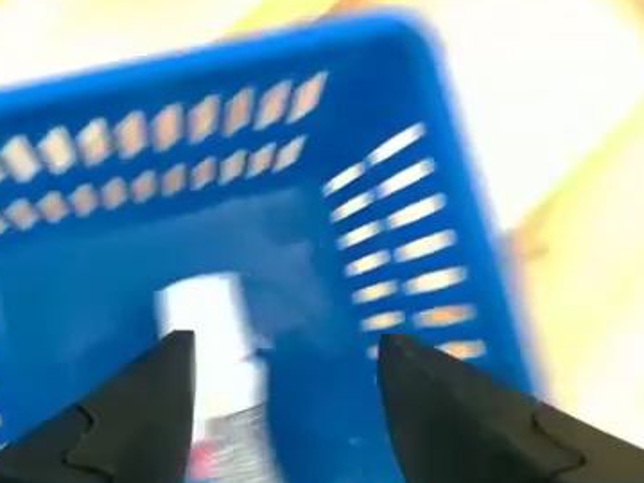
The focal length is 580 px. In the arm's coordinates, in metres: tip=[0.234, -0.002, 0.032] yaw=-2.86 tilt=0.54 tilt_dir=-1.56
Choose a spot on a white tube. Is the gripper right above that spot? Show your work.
White tube: pixel (210, 354)
Where the gripper would land: (254, 361)
Error right in the image ≈ -0.013 m
Error up in the image ≈ 0.002 m
Image right, in the arm's axes = (cos(yaw), sin(yaw)) = (cos(-2.86), sin(-2.86)) = (-0.961, -0.278)
Image up, in the arm's axes = (-sin(yaw), cos(yaw)) = (0.278, -0.961)
Move = error right × image right + error up × image up = -0.013 × (-0.961, -0.278) + 0.002 × (0.278, -0.961) = (0.013, 0.002) m
Goal = tip + move = (0.234, -0.002) + (0.013, 0.002) = (0.247, 0.000) m
Length of the move = √(0.013² + 0.002²) = 0.013 m
Lined up (within 0.02 m)? 0.013 < 0.02, so yes
